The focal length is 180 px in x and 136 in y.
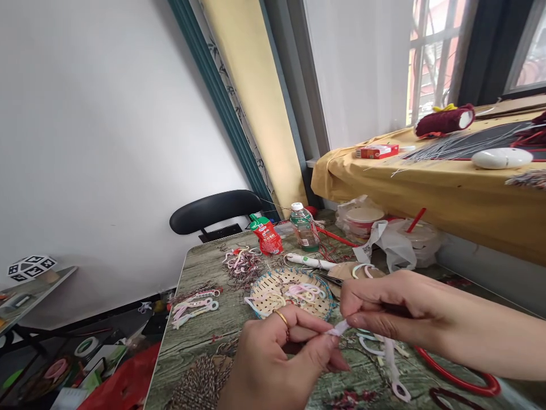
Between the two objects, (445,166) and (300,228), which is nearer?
(445,166)

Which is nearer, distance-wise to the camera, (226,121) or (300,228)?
(300,228)

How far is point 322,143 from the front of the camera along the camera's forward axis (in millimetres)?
626

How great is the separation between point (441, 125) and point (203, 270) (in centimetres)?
88.1

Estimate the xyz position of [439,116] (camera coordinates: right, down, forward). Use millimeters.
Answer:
(403, -292, 517)

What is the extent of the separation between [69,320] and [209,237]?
127.9 centimetres

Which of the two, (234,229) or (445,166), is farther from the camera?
(234,229)

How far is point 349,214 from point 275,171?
323 mm

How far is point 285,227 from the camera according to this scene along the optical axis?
0.774 meters

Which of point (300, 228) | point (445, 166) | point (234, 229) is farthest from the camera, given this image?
point (234, 229)

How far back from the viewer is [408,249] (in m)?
0.423

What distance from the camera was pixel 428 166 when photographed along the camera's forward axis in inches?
14.77

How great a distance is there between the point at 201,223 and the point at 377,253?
0.753m

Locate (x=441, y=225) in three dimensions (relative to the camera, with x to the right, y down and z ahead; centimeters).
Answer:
(33.6, 5.5, 42.4)

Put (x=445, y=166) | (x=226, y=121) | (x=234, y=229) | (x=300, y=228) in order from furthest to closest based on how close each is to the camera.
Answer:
(x=234, y=229), (x=226, y=121), (x=300, y=228), (x=445, y=166)

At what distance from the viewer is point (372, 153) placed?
0.510 m

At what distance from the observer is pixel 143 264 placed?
1017mm

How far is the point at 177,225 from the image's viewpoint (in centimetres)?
81.0

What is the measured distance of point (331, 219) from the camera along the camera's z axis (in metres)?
0.775

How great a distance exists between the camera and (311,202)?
2.803ft

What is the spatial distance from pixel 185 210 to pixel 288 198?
0.490 metres

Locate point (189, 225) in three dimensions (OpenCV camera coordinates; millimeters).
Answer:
(-425, 141, 855)

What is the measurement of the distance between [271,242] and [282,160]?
0.389 meters
